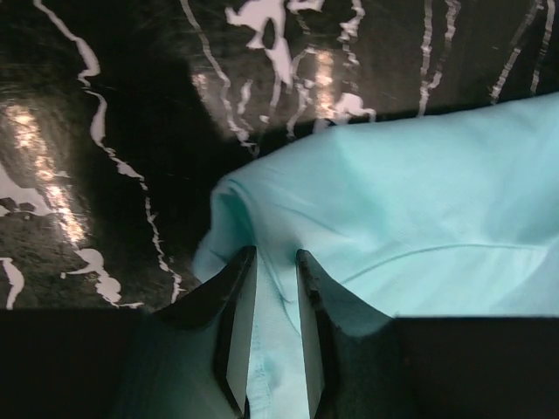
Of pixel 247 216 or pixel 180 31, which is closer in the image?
pixel 180 31

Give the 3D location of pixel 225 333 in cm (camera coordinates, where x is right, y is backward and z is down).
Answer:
(-1.2, -7.4, 2.6)

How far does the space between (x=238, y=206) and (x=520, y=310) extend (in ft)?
0.85

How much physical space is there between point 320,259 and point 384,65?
0.09 m

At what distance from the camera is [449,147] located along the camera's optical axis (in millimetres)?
165

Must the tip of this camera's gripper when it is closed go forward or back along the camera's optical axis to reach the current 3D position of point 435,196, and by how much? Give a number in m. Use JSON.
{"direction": "forward", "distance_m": 0.028}

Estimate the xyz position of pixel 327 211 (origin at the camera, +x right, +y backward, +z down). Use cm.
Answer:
(2.1, -15.7, 0.0)

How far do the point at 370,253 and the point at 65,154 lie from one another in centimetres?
14.3

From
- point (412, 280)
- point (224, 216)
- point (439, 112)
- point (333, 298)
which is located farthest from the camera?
point (412, 280)

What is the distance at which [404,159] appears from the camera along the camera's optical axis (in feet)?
0.52

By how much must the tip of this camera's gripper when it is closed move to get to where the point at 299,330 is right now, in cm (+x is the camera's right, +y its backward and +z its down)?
(1.2, -4.1, 4.7)

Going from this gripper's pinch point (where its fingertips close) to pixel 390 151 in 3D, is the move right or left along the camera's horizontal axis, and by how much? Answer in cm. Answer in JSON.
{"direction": "right", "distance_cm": 5.2}

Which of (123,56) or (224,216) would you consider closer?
(123,56)

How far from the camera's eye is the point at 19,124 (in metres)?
0.10

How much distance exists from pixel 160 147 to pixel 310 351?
85 millimetres

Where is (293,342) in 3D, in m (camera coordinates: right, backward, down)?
(0.007, -0.192, 0.074)

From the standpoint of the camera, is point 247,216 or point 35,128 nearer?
point 35,128

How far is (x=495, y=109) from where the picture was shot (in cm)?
17.1

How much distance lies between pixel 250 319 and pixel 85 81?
0.313 ft

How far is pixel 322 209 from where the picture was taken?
15.6 cm

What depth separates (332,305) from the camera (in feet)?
0.28

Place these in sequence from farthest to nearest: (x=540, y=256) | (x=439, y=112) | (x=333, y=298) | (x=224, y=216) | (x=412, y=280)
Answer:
(x=540, y=256)
(x=412, y=280)
(x=439, y=112)
(x=224, y=216)
(x=333, y=298)

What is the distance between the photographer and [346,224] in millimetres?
165

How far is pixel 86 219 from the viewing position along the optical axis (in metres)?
0.12

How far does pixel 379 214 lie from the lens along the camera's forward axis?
17.0 centimetres

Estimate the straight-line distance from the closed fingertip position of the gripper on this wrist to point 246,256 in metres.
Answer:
0.02
